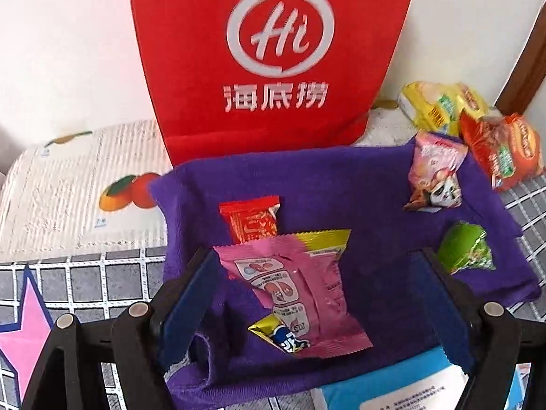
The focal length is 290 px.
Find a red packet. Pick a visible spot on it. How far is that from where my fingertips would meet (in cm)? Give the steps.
Where the fingertips would meet: at (314, 248), depth ≈ 13.1 cm
Red packet: at (253, 221), depth ≈ 23.9 cm
Forward = object depth - fingertip depth = 23.9 - 13.1 = 10.8 cm
Right of the fingertips ≈ -5.3 cm
Down from the fingertips ≈ 0.6 cm
Straight-line distance = sqrt(forward^2 + right^2 + down^2) = sqrt(10.8^2 + (-5.3)^2 + 0.6^2) = 12.0 cm
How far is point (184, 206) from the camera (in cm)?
22.6
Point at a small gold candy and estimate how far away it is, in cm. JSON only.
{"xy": [276, 333], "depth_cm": 15.8}
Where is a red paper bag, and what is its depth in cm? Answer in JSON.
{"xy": [273, 37], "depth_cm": 20.1}
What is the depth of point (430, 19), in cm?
36.3
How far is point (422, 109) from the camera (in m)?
0.383
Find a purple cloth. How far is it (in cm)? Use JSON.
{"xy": [320, 187], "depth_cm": 29.0}
